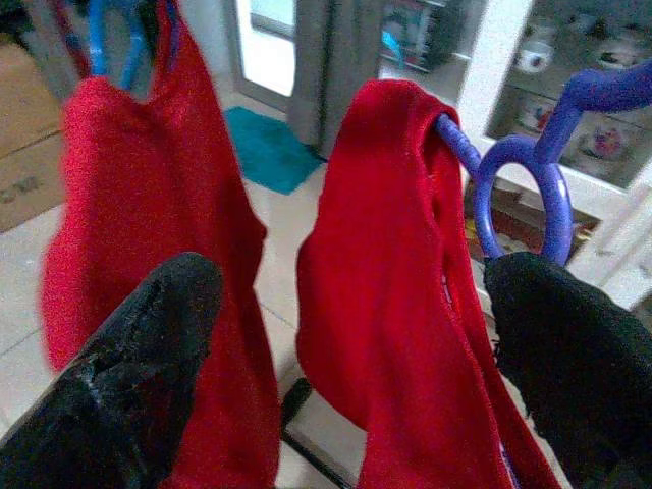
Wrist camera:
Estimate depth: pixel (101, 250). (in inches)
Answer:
5.6 in
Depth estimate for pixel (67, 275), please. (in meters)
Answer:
0.126 m
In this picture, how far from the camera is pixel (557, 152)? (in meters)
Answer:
0.111 m
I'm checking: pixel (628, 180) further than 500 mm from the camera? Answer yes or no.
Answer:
yes
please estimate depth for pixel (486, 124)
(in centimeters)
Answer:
72.5 cm
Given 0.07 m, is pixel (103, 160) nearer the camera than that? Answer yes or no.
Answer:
no
